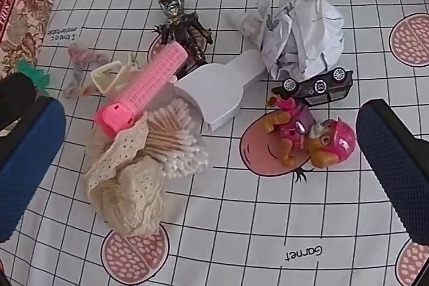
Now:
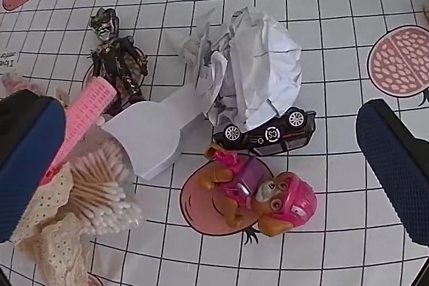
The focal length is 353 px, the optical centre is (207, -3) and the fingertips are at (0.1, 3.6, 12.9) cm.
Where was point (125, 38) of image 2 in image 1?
[191, 14]
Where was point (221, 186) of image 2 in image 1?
[280, 129]
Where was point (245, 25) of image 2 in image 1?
[300, 0]
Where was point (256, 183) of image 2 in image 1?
[309, 124]
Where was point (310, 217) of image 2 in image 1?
[351, 153]
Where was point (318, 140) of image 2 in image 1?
[352, 96]
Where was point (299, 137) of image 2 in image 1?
[340, 90]
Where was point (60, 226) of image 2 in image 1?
[141, 165]
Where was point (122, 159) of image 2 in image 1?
[190, 112]
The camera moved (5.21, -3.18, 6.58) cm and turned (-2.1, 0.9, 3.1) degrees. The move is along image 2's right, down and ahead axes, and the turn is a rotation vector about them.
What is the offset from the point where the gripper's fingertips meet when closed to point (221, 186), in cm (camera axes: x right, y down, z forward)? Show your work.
In image 1: (280, 129)
Lens distortion: too large to triangulate
Estimated depth ≈ 21.2 cm
Right of the camera ≈ 0.9 cm
Down from the camera ≈ 12.7 cm
From the fingertips = (right, down, depth) - fingertips = (0.9, 12.7, 21.2) - (0.1, 3.6, 12.9) = (0.8, 9.1, 8.3) cm
Between the fingers? no
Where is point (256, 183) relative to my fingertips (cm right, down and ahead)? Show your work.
In image 1: (309, 124)
Lens distortion: too large to triangulate
Estimated depth ≈ 20.6 cm
Right of the camera ≈ 3.2 cm
Down from the camera ≈ 12.1 cm
From the fingertips = (right, down, depth) - fingertips = (3.2, 12.1, 20.6) - (0.1, 3.6, 12.9) = (3.1, 8.5, 7.7) cm
Between the fingers? no
